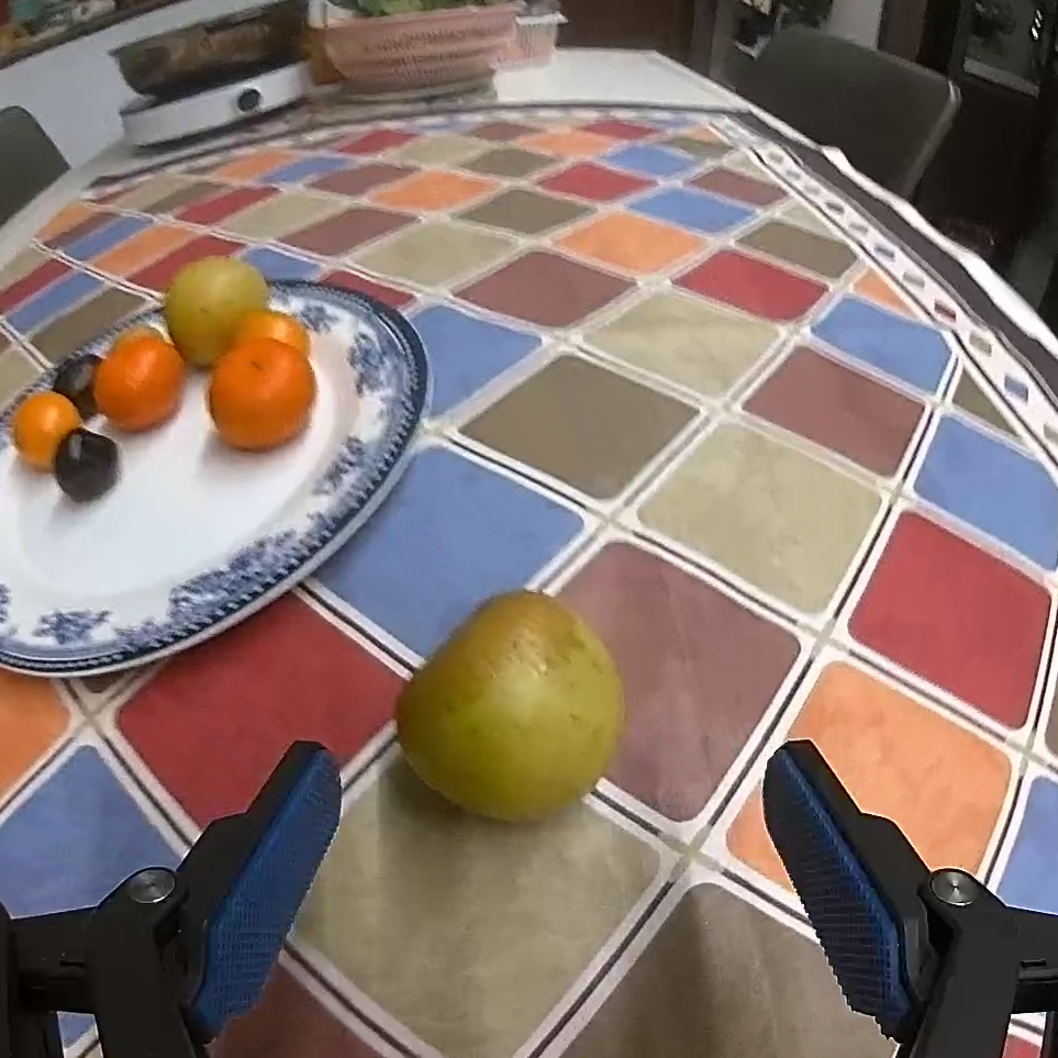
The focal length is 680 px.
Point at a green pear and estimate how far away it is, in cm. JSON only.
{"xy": [215, 309], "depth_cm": 23.8}
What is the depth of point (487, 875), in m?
0.142
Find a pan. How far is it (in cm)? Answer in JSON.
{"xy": [212, 47], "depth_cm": 49.5}
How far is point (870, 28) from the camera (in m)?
1.244
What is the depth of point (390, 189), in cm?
40.6
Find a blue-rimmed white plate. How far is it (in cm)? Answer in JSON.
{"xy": [125, 587], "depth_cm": 18.7}
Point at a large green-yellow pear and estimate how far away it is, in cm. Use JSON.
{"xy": [512, 704], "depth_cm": 12.4}
